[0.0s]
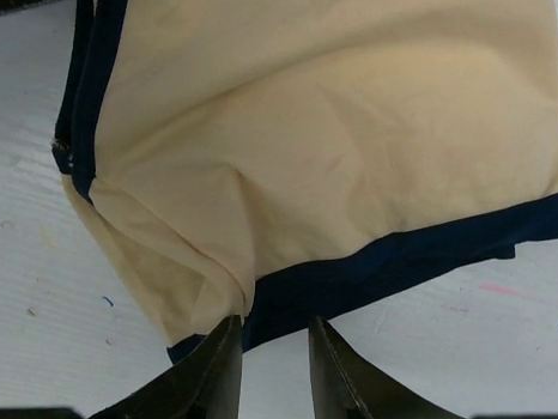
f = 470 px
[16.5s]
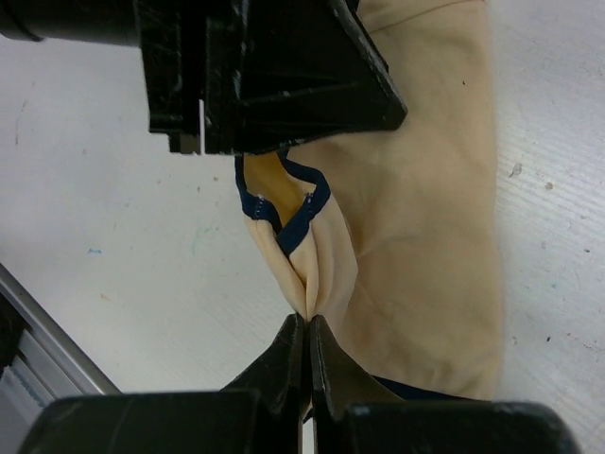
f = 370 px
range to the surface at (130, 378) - 0.290 metres
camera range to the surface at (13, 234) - 0.339 metres
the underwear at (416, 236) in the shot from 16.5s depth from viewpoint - 0.183 metres
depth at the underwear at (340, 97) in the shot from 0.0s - 0.155 metres
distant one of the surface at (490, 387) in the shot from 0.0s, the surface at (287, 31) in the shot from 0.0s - the surface at (490, 387) in the shot from 0.0s
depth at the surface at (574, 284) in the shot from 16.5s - 0.162 metres
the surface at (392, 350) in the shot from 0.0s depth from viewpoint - 0.191 metres
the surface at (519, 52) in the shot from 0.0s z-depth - 0.154 metres
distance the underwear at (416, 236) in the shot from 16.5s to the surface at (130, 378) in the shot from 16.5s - 0.248 metres
